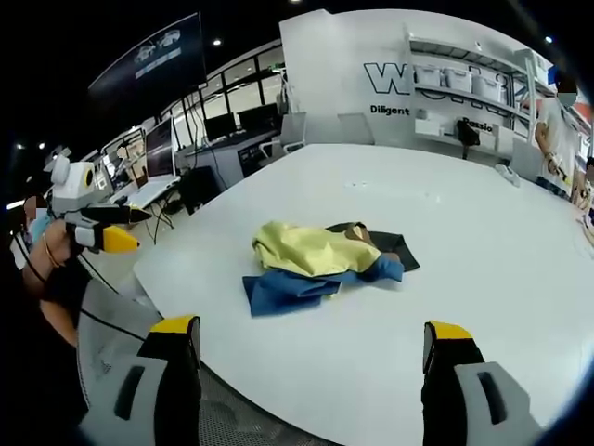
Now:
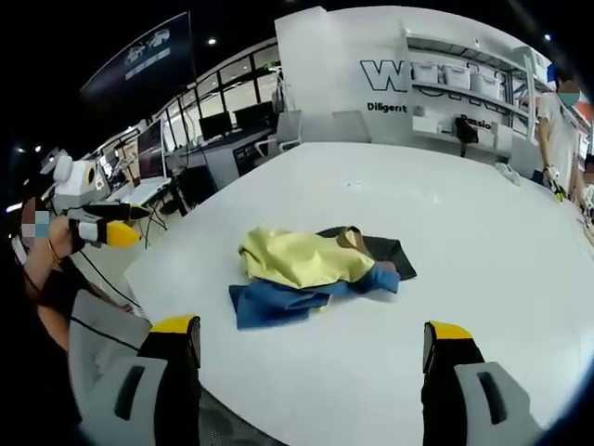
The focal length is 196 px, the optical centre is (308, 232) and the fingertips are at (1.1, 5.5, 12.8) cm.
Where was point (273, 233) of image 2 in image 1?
[286, 226]
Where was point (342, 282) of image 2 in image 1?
[351, 272]
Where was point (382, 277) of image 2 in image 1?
[388, 267]
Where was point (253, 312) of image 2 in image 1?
[268, 300]
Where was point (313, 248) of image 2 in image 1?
[324, 240]
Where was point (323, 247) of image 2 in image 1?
[333, 240]
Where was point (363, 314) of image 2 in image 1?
[370, 302]
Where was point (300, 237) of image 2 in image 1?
[311, 231]
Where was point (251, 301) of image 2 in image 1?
[265, 289]
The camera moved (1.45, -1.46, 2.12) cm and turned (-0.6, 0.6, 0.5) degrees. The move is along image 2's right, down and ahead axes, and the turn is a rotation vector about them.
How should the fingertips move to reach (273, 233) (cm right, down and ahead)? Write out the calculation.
Match in image 1: (286, 226)
Lens distortion: small
Corrected for the turn = (286, 226) rotated by (0.6, -0.6, -0.5) degrees = (284, 224)
Disparity in x = 284 - 273 = 11 px
Pixels from centre = 284 - 308 = -24 px
Depth = (focal length * move right - pixels from centre * move ahead) / disparity = (196 * 1.45 - (-24) * 2.12) / 11 = (284.2 - (-50.88)) / 11 = 335.08 / 11 = 30.5 cm
Right of the camera = (x - centre x) * depth / focal length = (273 - 308) * 30.5 / 196 = -5.4 cm
Down from the camera = (y - centre y) * depth / focal length = (233 - 232) * 30.5 / 196 = 0.2 cm
Offset = (right, down, depth) - fingertips = (-5.4, 0.2, 30.5) - (1.1, 5.5, 12.8) = (-6.5, -5.3, 17.7) cm
Between the fingers? no
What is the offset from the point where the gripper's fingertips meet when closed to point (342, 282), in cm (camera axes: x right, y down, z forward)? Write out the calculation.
Match in image 1: (351, 272)
Lens distortion: small
Corrected for the turn = (351, 272) rotated by (0.6, -0.6, -0.5) degrees = (349, 269)
Disparity in y = 269 - 282 = -13 px
Pixels from centre = 269 - 232 = 37 px
Depth = (focal length * move down - pixels from centre * move ahead) / disparity = (196 * (-1.46) - 37 * 2.12) / (-13) = (-286.16 - 78.44) / (-13) = -364.6 / (-13) = 28.0 cm
Right of the camera ~ 5.2 cm
Down from the camera ~ 7.4 cm
Offset = (right, down, depth) - fingertips = (5.2, 7.4, 28.0) - (1.1, 5.5, 12.8) = (4.1, 1.9, 15.2) cm
Between the fingers? no
